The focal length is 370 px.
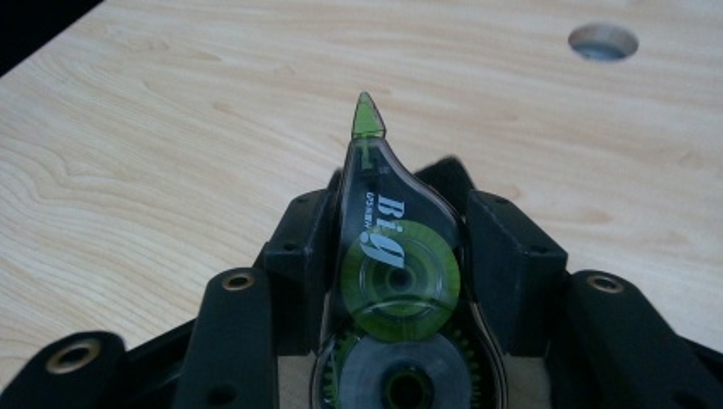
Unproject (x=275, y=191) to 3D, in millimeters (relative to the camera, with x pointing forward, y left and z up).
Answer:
(260, 60, 9)

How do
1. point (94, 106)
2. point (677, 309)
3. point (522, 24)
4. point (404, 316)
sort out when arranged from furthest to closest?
point (94, 106), point (522, 24), point (677, 309), point (404, 316)

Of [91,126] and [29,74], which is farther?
[29,74]

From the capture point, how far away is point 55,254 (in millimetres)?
258

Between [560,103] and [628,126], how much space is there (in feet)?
0.151

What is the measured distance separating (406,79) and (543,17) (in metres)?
0.137

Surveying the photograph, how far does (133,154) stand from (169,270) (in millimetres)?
122

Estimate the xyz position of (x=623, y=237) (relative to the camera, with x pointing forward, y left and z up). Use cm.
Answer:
(20.8, -14.8, -1.9)

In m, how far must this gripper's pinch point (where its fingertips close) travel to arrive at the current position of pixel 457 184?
0.067

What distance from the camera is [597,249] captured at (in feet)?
0.676

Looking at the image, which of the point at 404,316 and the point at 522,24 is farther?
the point at 522,24

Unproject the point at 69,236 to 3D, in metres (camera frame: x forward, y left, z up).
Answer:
(0.266, 0.211, -0.023)

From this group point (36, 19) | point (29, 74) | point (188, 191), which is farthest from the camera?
point (36, 19)

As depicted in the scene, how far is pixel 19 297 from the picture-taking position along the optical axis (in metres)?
0.243

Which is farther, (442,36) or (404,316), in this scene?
(442,36)

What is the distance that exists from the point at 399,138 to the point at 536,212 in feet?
0.344

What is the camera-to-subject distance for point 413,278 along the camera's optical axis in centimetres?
7.7

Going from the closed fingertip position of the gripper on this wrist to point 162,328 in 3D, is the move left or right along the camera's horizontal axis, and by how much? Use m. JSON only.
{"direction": "left", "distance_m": 0.126}

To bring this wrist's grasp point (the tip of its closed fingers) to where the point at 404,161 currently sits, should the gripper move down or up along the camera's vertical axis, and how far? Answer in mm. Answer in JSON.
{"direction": "up", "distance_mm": 37}

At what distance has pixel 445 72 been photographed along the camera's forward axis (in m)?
0.301

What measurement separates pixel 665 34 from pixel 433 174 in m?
0.264

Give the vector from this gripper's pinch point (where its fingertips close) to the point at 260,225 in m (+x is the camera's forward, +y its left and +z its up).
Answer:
(0.135, 0.076, -0.008)

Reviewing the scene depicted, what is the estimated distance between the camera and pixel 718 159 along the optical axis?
0.225 m

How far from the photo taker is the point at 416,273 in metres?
0.077

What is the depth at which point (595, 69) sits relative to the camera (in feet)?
0.921

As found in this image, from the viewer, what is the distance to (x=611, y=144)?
0.794ft

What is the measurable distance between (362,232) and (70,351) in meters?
0.053
